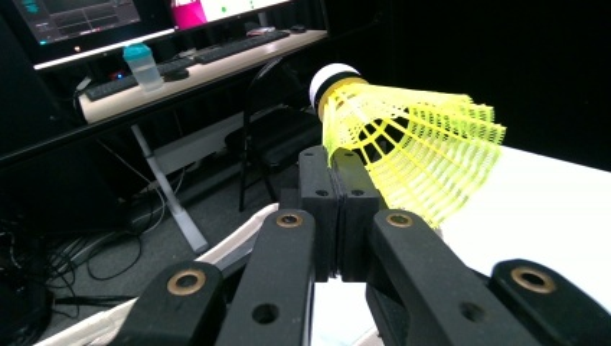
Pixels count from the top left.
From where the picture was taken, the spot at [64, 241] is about 64.3 in away.
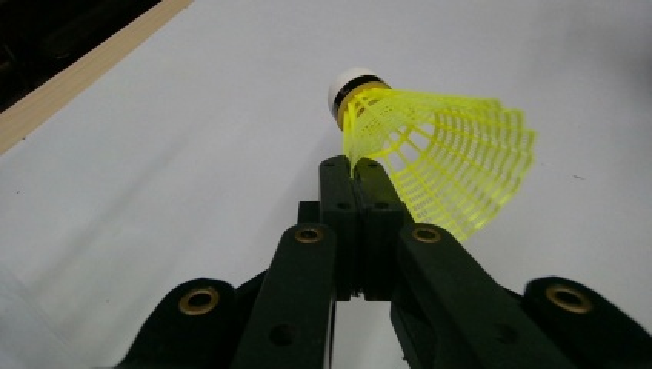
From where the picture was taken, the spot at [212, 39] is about 12.6 in away.
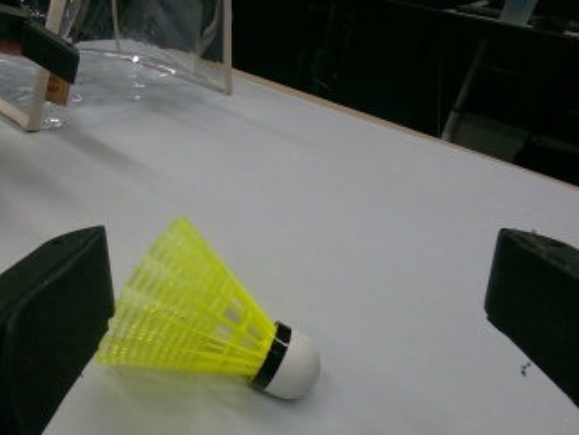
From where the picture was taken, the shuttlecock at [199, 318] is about 5.6 in away.
